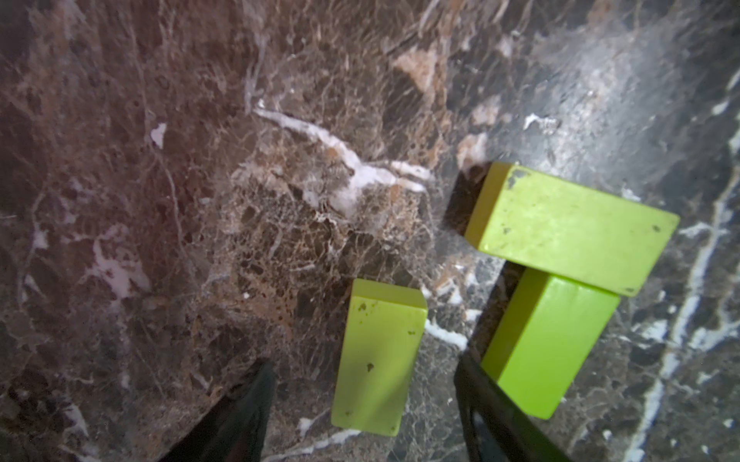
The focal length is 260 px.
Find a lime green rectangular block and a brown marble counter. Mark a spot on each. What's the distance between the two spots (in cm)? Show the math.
Lime green rectangular block: pixel (379, 356), depth ≈ 10.4 cm
Brown marble counter: pixel (160, 200), depth ≈ 10.8 cm
Gap in the image plane ≈ 10.9 cm
Depth gap = 10.8 - 10.4 = 0.4 cm
Straight-line distance = sqrt(gap in the image plane^2 + depth gap^2) = sqrt(10.9^2 + 0.4^2) = 10.9 cm
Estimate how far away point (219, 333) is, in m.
0.122
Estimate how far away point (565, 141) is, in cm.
9.5
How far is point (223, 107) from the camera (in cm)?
9.8
